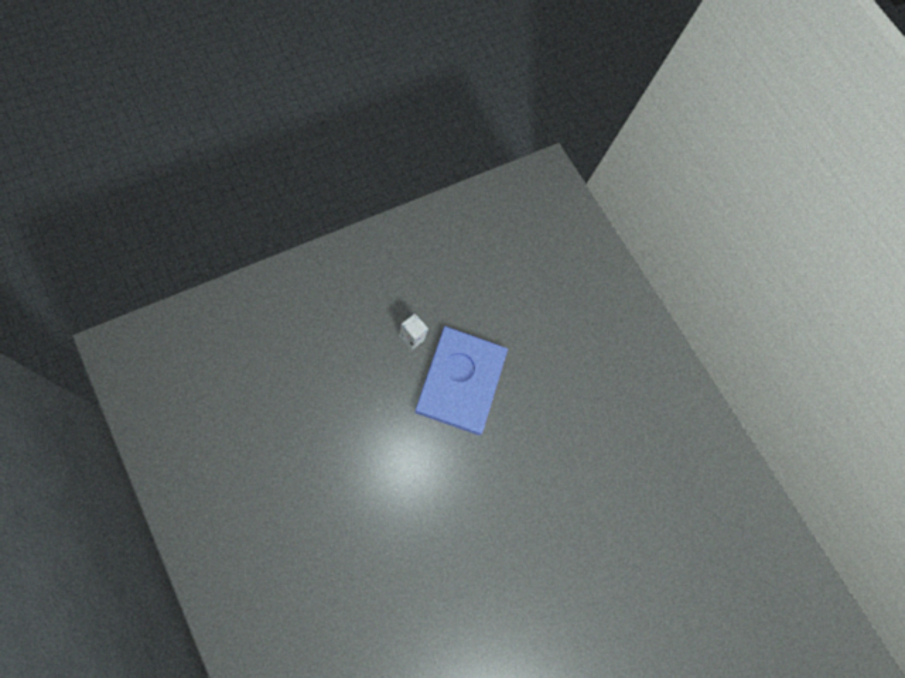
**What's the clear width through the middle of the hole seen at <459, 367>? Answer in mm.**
42 millimeters

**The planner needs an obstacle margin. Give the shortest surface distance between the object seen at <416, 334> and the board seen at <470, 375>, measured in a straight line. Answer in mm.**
21 millimeters

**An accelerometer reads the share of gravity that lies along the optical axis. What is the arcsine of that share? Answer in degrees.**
70 deg

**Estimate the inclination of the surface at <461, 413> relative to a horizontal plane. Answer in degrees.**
0 deg

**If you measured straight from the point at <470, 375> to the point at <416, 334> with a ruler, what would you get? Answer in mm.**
99 millimeters

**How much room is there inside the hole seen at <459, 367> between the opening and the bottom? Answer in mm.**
9 millimeters

